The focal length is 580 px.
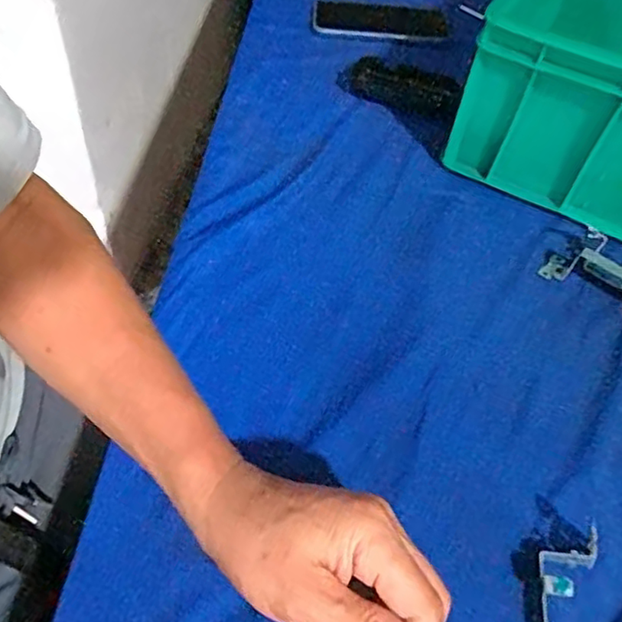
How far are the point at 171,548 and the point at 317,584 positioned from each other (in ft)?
0.36

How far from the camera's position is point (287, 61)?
0.67 m

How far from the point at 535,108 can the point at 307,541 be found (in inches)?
15.42

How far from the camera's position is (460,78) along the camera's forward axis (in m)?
0.64

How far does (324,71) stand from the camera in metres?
0.66

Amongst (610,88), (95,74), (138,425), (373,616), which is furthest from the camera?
(95,74)

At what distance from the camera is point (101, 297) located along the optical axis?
0.33m

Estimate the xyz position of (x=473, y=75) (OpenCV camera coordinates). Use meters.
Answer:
(0.132, -0.194, 0.492)

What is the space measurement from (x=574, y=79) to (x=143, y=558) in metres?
0.45

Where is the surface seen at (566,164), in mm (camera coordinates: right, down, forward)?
(212, -124, 511)

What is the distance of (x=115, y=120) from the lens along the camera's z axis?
46.52 inches

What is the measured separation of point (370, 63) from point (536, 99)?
0.24 meters

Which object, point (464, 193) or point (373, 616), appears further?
point (464, 193)

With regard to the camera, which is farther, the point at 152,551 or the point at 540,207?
the point at 540,207

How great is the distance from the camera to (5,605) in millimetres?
386

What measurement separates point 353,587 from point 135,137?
3.905 feet

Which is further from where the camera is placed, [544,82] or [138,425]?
[544,82]

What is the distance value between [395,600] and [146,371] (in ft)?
0.55

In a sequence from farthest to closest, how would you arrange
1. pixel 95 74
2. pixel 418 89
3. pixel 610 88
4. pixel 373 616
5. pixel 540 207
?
pixel 95 74
pixel 418 89
pixel 540 207
pixel 610 88
pixel 373 616

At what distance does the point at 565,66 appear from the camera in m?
0.45

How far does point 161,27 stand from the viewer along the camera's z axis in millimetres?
1198

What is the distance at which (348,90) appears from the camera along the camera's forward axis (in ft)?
2.09

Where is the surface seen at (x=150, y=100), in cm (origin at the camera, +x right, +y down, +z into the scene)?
(-35.1, -45.8, 123.7)
